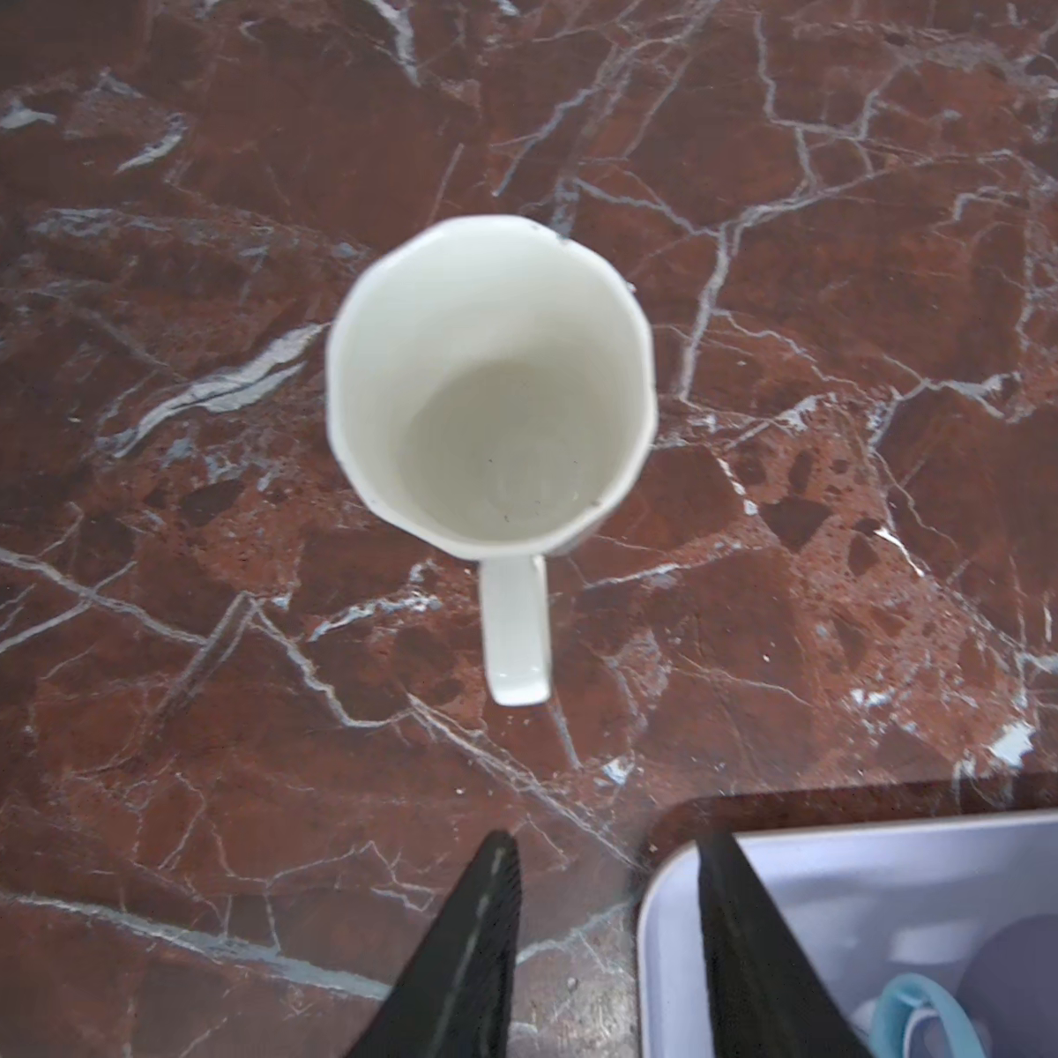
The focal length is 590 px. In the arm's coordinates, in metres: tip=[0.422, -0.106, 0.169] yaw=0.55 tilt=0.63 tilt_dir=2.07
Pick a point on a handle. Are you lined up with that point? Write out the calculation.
Handle: at (510, 578)
Spot straight below the gripper: (587, 721)
Error right in the image ≈ -0.022 m
Error up in the image ≈ 0.049 m
Image right, in the arm's axes = (cos(yaw), sin(yaw)) = (cos(0.55), sin(0.55)) = (0.853, 0.523)
Image up, in the arm's axes = (-sin(yaw), cos(yaw)) = (-0.523, 0.853)
Move = error right × image right + error up × image up = -0.022 × (0.853, 0.523) + 0.049 × (-0.523, 0.853) = (-0.044, 0.030) m
Target = tip + move = (0.422, -0.106) + (-0.044, 0.030) = (0.378, -0.076) m
Distance to move = √((-0.044)² + 0.030²) = 0.053 m
Lined up (within 0.02 m)? 0.053 ≥ 0.02, so no
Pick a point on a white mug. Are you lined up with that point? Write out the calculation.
White mug: at (516, 324)
Spot straight below the gripper: (587, 721)
Error right in the image ≈ -0.026 m
Error up in the image ≈ 0.131 m
Image right, in the arm's axes = (cos(yaw), sin(yaw)) = (cos(0.55), sin(0.55)) = (0.853, 0.523)
Image up, in the arm's axes = (-sin(yaw), cos(yaw)) = (-0.523, 0.853)
Move = error right × image right + error up × image up = -0.026 × (0.853, 0.523) + 0.131 × (-0.523, 0.853) = (-0.091, 0.098) m
Target = tip + move = (0.422, -0.106) + (-0.091, 0.098) = (0.331, -0.008) m
Distance to move = √((-0.091)² + 0.098²) = 0.134 m
Lined up (within 0.02 m)? 0.134 ≥ 0.02, so no
